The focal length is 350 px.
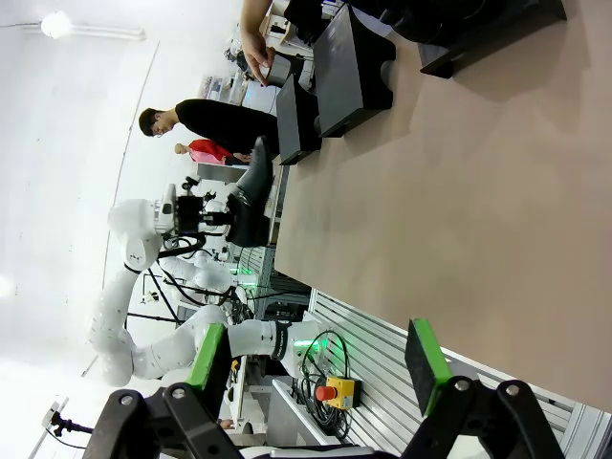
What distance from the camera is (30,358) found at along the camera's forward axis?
3.498 m

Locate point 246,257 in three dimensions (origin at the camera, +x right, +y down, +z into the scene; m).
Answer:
(-0.472, 0.166, 2.669)

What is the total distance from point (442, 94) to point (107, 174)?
5.075m

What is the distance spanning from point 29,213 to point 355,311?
5172 millimetres

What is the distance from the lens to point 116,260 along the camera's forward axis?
4364 millimetres

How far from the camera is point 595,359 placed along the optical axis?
0.206 meters

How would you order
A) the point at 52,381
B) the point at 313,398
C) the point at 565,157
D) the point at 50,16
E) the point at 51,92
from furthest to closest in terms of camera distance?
the point at 51,92 > the point at 52,381 > the point at 50,16 > the point at 313,398 > the point at 565,157

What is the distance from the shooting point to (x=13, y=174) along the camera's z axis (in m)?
3.812

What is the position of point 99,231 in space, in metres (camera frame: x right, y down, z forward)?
(-2.929, -0.063, 4.316)

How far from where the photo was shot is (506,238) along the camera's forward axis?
0.337 m

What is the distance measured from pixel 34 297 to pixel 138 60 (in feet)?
13.189

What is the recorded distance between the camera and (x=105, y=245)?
4.333m

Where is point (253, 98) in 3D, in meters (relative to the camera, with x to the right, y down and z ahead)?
(-0.620, -1.605, 3.815)

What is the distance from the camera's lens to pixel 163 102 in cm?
483.9

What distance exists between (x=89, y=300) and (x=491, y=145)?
16.824ft

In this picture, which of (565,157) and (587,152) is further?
(565,157)

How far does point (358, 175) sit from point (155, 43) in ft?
18.858

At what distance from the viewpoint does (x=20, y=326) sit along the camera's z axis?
371.4cm

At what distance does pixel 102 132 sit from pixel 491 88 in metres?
5.405

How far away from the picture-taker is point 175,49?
4952 millimetres

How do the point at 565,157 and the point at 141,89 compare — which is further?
the point at 141,89

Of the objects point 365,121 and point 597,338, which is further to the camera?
point 365,121

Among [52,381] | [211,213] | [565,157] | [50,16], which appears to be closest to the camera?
[565,157]
